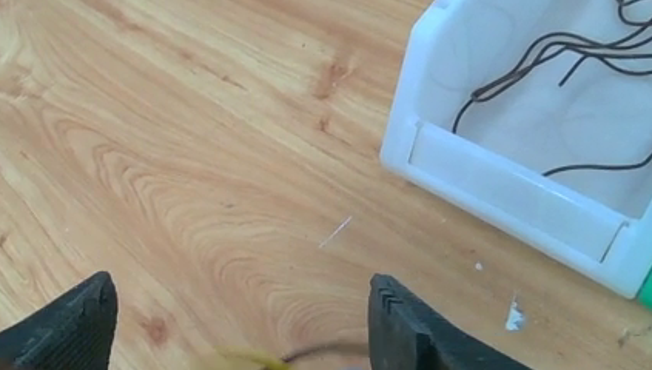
distance from camera to the spot at pixel (131, 215):
373 mm
the spot at pixel (170, 187) depth (from camera):
375 mm
which farther the spot at pixel (167, 125) vs the spot at pixel (438, 211):
the spot at pixel (167, 125)
relative depth the spot at pixel (165, 90) wrt the spot at pixel (483, 59):
82 mm
lens-to-spot at pixel (638, 2) distance:
343 mm
the spot at pixel (170, 187) → the spot at pixel (165, 90) length:
73 mm
d(the spot at pixel (438, 211), the spot at pixel (638, 2)):
145 mm
